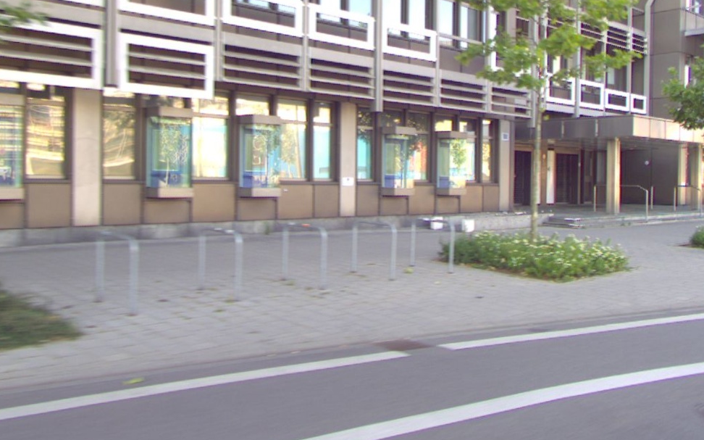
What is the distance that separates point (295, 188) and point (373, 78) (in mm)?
3393

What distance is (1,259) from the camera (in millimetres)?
11198

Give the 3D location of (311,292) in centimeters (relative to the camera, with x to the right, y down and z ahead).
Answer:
(-56, 93, 970)

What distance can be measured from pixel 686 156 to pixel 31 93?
98.7 feet

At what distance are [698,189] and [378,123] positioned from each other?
17600mm

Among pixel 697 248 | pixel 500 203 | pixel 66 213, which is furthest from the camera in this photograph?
pixel 500 203

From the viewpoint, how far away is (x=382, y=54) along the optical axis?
18.6 m

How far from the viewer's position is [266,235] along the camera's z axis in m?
16.3

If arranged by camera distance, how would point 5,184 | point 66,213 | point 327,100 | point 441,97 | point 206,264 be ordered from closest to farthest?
point 206,264 → point 5,184 → point 66,213 → point 327,100 → point 441,97

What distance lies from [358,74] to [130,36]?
7507 mm

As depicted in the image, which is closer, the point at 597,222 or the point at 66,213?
the point at 66,213

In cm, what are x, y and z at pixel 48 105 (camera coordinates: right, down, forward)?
(-652, -236, 1490)

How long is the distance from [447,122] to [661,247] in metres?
9.27

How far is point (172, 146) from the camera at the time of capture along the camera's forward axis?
15.6m

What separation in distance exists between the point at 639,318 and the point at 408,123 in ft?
39.7

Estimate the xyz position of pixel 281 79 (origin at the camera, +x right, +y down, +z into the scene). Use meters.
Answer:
(-1.78, -3.38, 17.73)

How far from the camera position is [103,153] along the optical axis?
14.5 m

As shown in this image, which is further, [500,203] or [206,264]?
[500,203]

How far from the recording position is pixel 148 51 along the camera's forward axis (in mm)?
13960

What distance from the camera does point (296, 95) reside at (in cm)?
1832

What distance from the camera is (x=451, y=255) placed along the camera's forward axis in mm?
13961

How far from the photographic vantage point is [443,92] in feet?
67.1

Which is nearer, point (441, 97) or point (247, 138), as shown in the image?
point (247, 138)
